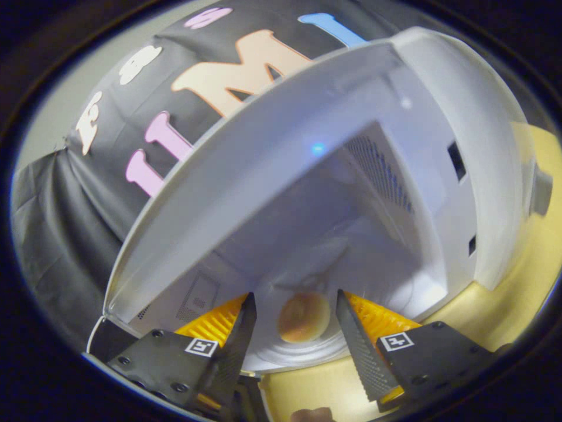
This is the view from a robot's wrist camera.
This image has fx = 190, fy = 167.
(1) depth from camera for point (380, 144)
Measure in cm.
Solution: 7.6cm
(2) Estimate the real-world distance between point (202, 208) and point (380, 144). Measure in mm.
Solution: 84mm
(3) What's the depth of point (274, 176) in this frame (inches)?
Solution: 2.4in
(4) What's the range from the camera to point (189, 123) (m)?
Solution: 0.447m
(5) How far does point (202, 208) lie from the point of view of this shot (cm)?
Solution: 6.2cm
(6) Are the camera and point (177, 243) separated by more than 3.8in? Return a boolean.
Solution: false
